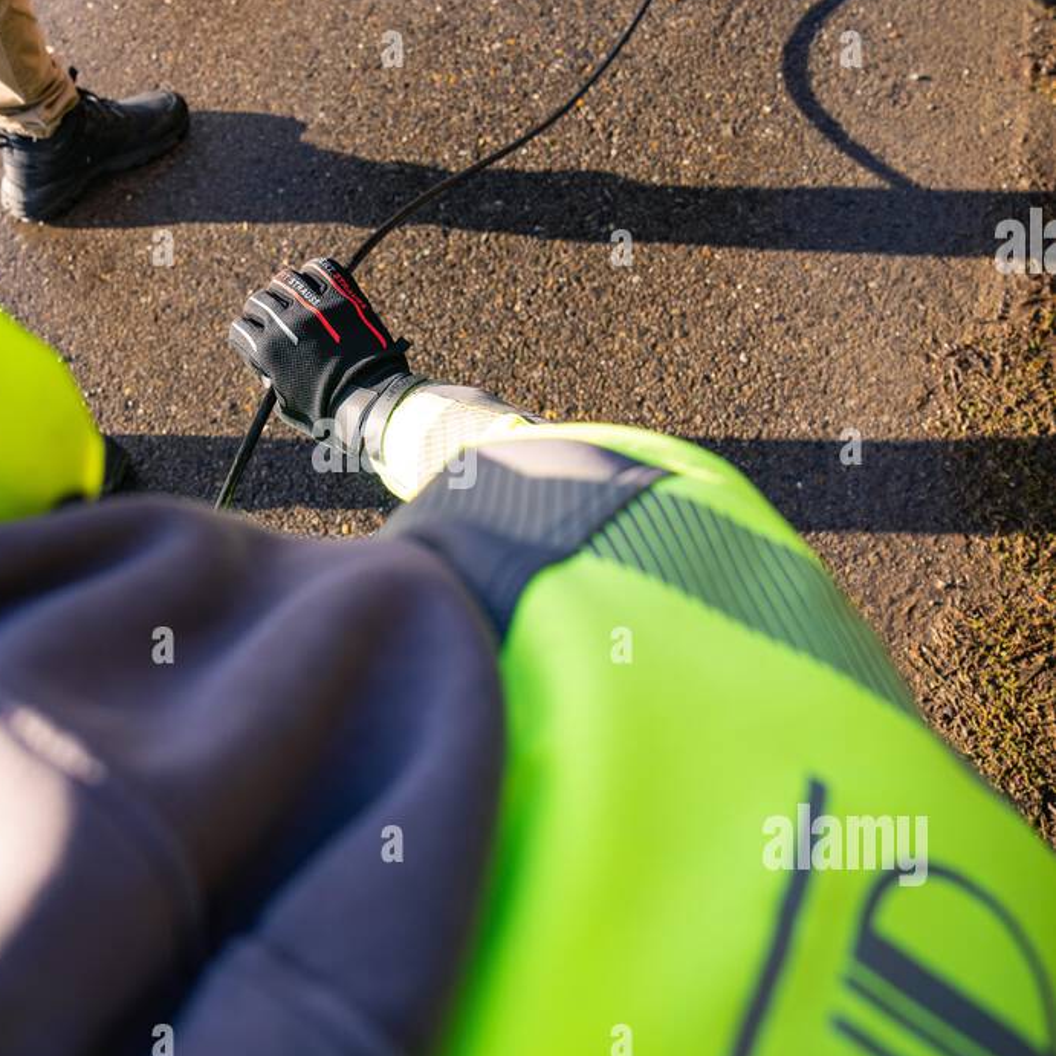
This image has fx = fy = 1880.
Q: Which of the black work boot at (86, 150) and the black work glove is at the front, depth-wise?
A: the black work glove
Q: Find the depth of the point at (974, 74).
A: 2.32 m
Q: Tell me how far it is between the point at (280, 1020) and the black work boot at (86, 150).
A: 1.66 m
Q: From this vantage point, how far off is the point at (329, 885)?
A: 0.87 m
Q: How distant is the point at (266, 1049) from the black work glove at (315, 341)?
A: 1.22 m
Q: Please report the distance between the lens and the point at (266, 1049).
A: 0.84 m
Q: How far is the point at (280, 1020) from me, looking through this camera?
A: 0.85 m
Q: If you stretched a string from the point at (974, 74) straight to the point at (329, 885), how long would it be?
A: 1.78 m
